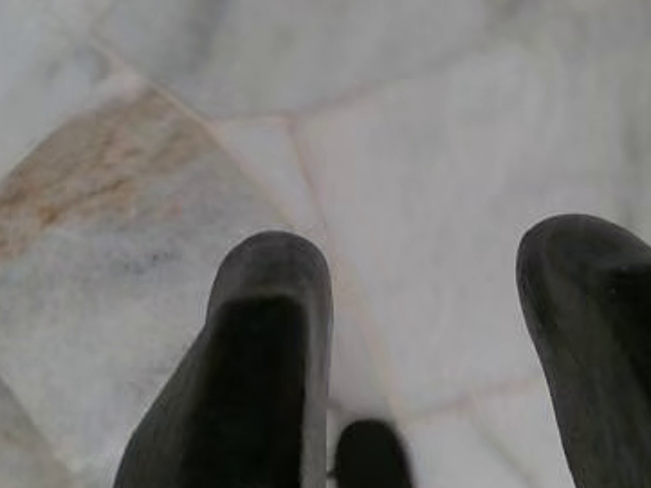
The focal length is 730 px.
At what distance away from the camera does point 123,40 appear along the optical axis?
31.28 inches

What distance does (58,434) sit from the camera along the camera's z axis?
0.716 m

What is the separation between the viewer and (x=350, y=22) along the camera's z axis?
75.0 centimetres

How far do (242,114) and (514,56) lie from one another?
0.277 meters

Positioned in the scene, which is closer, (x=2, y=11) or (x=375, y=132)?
(x=375, y=132)

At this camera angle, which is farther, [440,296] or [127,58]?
[127,58]

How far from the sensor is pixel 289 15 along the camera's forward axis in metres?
0.763

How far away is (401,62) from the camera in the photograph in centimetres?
73.3

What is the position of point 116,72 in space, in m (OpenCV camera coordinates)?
(-0.221, -0.180, 0.786)

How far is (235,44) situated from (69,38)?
19.0 cm

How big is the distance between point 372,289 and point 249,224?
13.8cm

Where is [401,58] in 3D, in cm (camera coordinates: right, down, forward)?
(7.6, -18.5, 73.4)

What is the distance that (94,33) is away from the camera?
2.638 ft

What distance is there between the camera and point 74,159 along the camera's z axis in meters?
0.772

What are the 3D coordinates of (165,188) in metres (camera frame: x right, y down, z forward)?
(-0.162, -0.056, 0.746)

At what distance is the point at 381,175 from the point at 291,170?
0.295 ft

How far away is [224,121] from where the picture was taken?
75.0cm

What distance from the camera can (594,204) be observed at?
67.5 centimetres

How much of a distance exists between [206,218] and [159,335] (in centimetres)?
12.4

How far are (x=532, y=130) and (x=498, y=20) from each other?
0.395 ft
